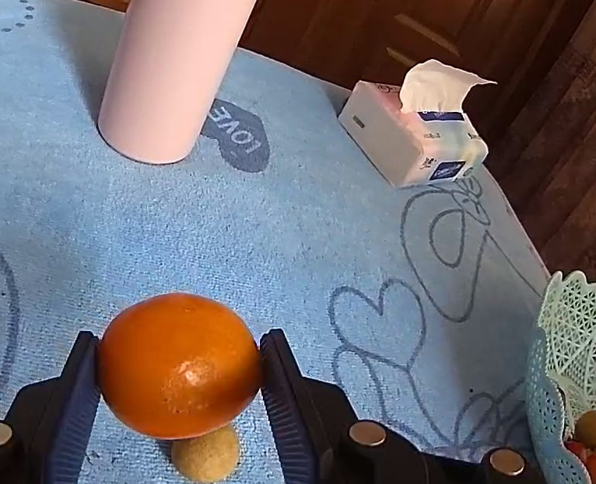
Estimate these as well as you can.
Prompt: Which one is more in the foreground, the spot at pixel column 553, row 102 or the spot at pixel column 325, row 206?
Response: spot at pixel column 325, row 206

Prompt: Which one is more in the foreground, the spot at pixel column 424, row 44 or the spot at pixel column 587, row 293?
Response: spot at pixel column 587, row 293

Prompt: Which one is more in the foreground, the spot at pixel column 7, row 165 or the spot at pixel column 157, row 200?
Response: spot at pixel column 7, row 165

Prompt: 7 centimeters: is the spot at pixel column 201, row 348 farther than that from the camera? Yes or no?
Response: yes

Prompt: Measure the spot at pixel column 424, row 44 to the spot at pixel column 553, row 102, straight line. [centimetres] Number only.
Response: 34.9

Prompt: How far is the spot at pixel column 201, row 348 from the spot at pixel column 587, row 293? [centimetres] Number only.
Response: 35.9

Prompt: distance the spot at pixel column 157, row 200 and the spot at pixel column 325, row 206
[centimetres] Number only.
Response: 12.0

